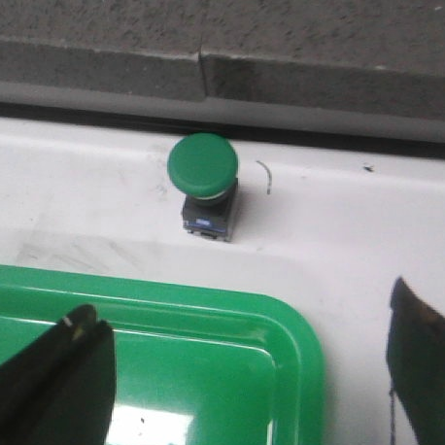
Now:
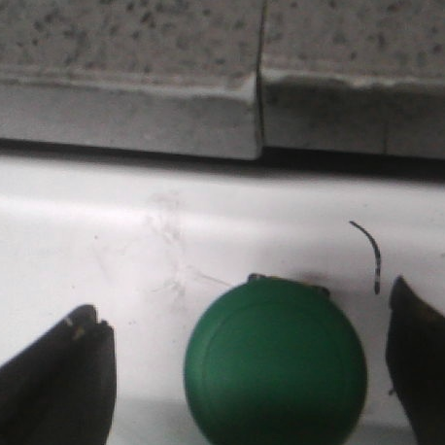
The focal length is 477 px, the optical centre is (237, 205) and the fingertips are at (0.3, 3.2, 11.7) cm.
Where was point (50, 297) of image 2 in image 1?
[93, 192]
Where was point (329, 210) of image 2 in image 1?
[246, 154]
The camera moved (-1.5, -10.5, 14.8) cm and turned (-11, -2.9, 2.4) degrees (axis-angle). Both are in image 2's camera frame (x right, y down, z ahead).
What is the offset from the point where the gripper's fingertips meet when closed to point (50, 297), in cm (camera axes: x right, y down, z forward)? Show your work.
Match in image 1: (93, 192)
Lens distortion: small
Corrected for the turn = (93, 192) rotated by (11, 2.9, -2.4) degrees = (114, 105)
Parallax in y = 105 - 297 = -192 px
Pixels from centre = 105 - 205 = -100 px
Depth = (focal length · move down - pixels from centre · move ahead) / parallax = (477 · (-10.5) - (-100) · 14.8) / (-192) = (-5008.5 - (-1480)) / (-192) = -3528.5 / (-192) = 18.4 cm
Right of the camera = (x - centre x) · depth / focal length = (50 - 237) · 18.4 / 477 = -7.2 cm
Down from the camera = (y - centre y) · depth / focal length = (297 - 205) · 18.4 / 477 = 3.5 cm
From the fingertips = (right, down, depth) - fingertips = (-7.2, 3.5, 18.4) - (0.3, 3.2, 11.7) = (-7.5, 0.3, 6.7) cm
Would the fingertips close on that exact spot? no
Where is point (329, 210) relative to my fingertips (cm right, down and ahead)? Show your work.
Match in image 1: (246, 154)
Lens distortion: small
Corrected for the turn = (246, 154) rotated by (11, 2.9, -2.4) degrees = (267, 57)
Parallax in y = 57 - 210 = -153 px
Pixels from centre = 57 - 205 = -148 px
Depth = (focal length · move down - pixels from centre · move ahead) / parallax = (477 · (-10.5) - (-148) · 14.8) / (-153) = (-5008.5 - (-2190.4)) / (-153) = -2818.1 / (-153) = 18.4 cm
Right of the camera = (x - centre x) · depth / focal length = (329 - 237) · 18.4 / 477 = 3.5 cm
Down from the camera = (y - centre y) · depth / focal length = (210 - 205) · 18.4 / 477 = 0.2 cm
From the fingertips = (right, down, depth) - fingertips = (3.5, 0.2, 18.4) - (0.3, 3.2, 11.7) = (3.2, -3.0, 6.7) cm
Would the fingertips close on that exact spot? no
